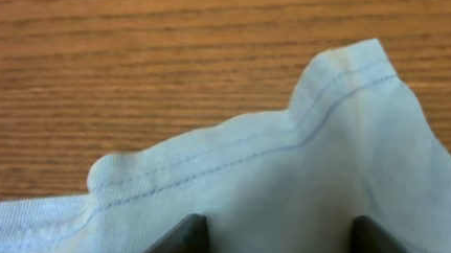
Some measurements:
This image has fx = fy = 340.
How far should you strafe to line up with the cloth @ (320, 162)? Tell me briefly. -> 0.014 m right to line up with the cloth @ (320, 162).
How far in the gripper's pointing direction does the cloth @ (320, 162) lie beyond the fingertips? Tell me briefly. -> Around 0.021 m to go.
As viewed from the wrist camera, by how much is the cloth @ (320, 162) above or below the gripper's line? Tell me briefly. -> Approximately 0.009 m up.
